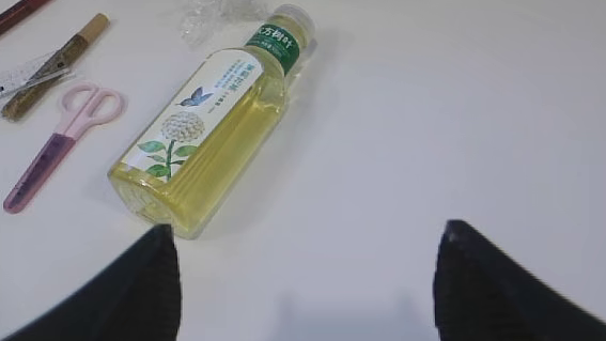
The bottle — how wide is it in reality?
7.3 centimeters.
Longest visible extent of the bottle?
20.5 centimeters.
Which one is more in the foreground, the butterfly label at (x=230, y=72) or the bottle?
The bottle.
